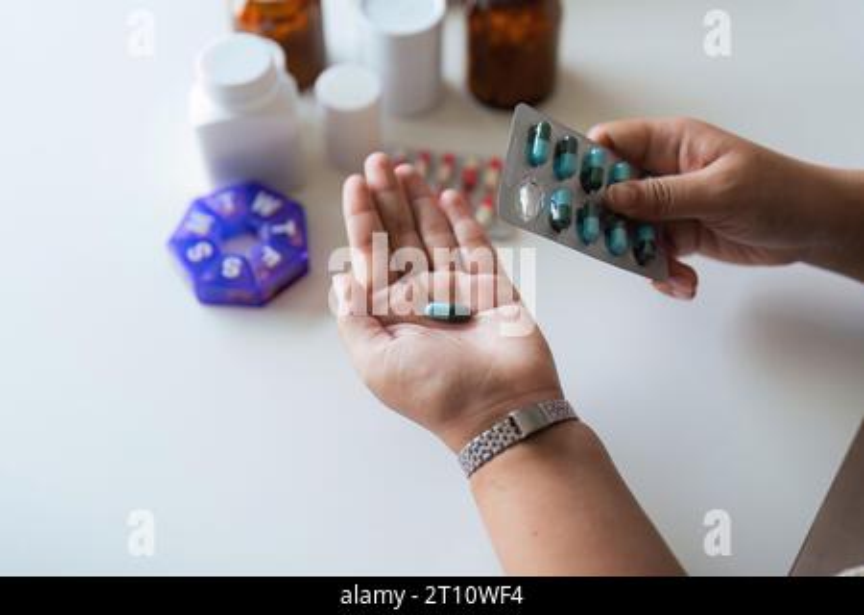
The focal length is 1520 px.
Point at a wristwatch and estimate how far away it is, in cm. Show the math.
Pixel: (513, 433)
Edges: (459, 462), (567, 402)
Size in pixels = √((567 − 459)² + (462 − 402)²) = 124 px
Physical size ≈ 6.4 cm
Depth = focal length × physical size ÷ size in pixels = 1520 × 6.4 ÷ 124 = 78.5 cm
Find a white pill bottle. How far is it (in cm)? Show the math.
Pixel: (248, 114)
Edges: (229, 35), (265, 183)
Size in pixels = √((265 − 229)² + (183 − 35)²) = 152 px
Physical size ≈ 9.3 cm
Depth = focal length × physical size ÷ size in pixels = 1520 × 9.3 ÷ 152 = 93.0 cm
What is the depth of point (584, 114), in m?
1.024
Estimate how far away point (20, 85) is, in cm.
103.7
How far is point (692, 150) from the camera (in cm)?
90.2
